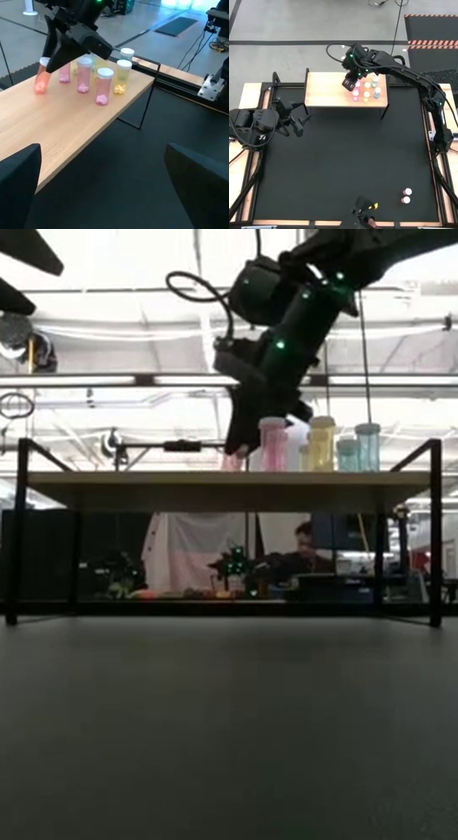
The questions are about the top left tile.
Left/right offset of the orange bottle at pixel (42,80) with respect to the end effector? 3.7 in left
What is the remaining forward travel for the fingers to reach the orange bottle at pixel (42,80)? 11.3 in
